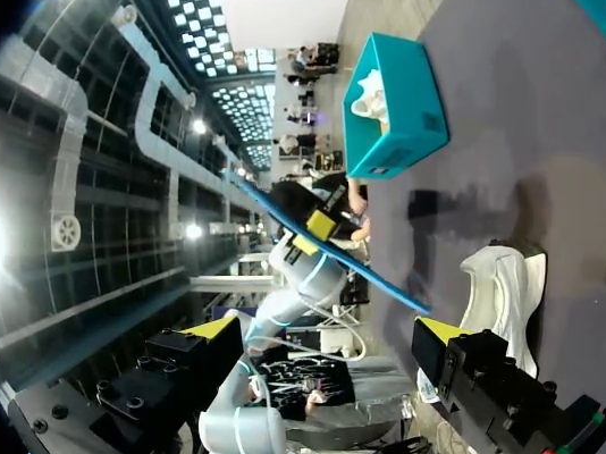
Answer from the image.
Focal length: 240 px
- Out of the spot at [139, 257] and the spot at [161, 272], which one is the farther away?
= spot at [161, 272]
- What's the distance from my viewpoint to the spot at [477, 90]? (in centimetres) A rough figure will do. Digits only.
= 29
- So is the spot at [469, 212] further from the camera than 20 cm, would you say?
= yep
- Report the depth difference of the spot at [240, 107] with respect to the spot at [444, 85]. (in centimetres) A rough figure will do. Digits only.
= 658
